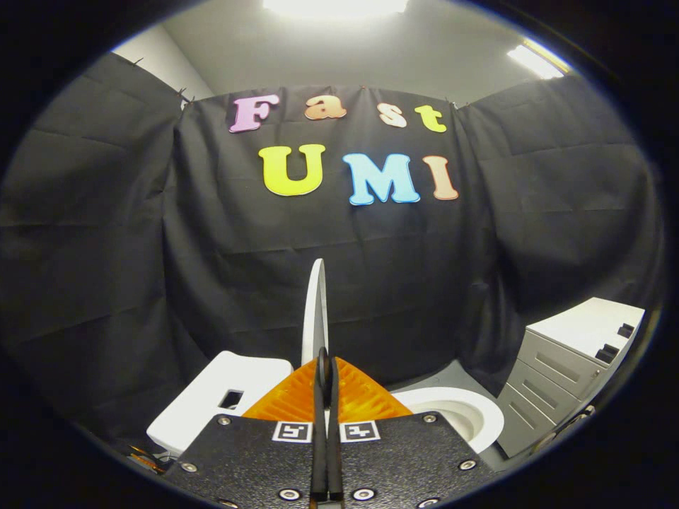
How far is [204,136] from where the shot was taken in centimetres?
92.7

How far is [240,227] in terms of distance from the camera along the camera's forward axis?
0.96m

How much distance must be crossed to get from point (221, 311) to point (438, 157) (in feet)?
4.87

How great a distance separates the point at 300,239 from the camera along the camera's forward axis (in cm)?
101.3

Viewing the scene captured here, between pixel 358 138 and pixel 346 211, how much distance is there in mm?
491

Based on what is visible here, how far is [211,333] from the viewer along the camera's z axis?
88.7 centimetres

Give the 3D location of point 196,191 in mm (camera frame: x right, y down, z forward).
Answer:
(-651, -343, 889)

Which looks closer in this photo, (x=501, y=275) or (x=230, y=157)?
(x=230, y=157)

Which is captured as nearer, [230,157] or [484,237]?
[230,157]

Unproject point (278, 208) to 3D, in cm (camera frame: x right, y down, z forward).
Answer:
(-27.6, -24.3, 100.9)

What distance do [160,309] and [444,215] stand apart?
145.4cm

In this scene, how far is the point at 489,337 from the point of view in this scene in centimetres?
107.7

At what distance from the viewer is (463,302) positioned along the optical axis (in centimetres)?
117.1

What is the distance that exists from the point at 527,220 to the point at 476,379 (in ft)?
3.52

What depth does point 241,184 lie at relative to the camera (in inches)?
38.38

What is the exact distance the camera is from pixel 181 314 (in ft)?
2.74

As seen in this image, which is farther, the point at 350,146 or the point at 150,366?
the point at 350,146
